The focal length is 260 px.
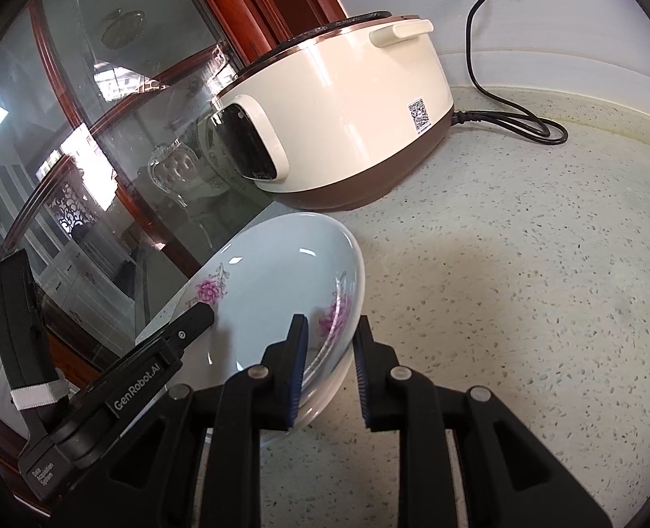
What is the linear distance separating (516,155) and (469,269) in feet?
0.582

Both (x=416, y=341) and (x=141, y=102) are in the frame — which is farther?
(x=141, y=102)

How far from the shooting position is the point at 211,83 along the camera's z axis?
385mm

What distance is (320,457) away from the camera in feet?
0.386

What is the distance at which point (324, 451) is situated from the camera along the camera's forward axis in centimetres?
12.0

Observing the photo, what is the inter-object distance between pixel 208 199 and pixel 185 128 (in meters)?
0.152

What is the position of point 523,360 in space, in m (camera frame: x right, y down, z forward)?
(0.106, 0.053, 0.105)

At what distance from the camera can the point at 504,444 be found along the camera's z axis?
0.158 ft

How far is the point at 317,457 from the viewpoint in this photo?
118mm

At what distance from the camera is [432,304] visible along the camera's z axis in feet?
0.518

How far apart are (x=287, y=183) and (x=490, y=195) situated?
0.201 m

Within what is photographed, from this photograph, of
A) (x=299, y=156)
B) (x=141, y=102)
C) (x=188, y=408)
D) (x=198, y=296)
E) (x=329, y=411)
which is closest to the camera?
(x=188, y=408)

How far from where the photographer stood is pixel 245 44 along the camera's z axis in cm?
34.6

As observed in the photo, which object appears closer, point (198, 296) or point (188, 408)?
point (188, 408)

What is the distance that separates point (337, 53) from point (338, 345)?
22.4 centimetres

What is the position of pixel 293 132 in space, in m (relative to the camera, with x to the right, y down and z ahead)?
(-0.029, -0.120, 0.220)

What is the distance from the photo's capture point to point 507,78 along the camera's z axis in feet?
0.821

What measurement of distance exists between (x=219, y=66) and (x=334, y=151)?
377 millimetres

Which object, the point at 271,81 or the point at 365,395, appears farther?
the point at 271,81

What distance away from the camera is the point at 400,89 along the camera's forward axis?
0.686ft

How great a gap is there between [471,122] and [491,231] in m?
0.245

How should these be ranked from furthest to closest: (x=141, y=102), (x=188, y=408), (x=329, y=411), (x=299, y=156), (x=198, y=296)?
(x=141, y=102) → (x=299, y=156) → (x=198, y=296) → (x=329, y=411) → (x=188, y=408)

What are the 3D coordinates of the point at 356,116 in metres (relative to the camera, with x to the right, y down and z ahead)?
(0.028, -0.132, 0.210)
